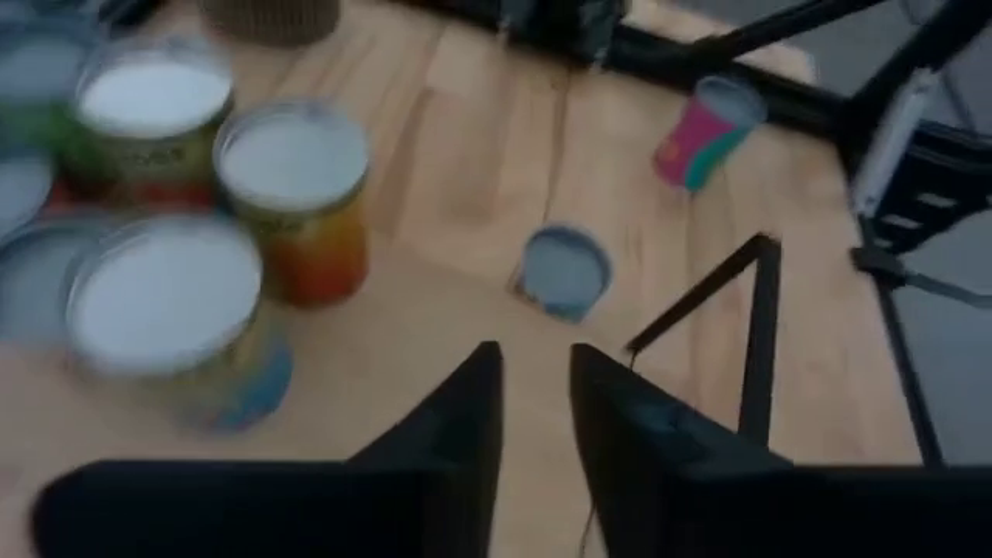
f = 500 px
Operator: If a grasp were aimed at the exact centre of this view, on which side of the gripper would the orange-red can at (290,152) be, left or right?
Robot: Left
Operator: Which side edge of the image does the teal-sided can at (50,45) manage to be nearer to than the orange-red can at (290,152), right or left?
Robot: Left
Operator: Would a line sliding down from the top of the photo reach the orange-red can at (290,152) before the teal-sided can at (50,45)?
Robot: No
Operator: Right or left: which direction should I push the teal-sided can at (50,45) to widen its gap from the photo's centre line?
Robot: Left
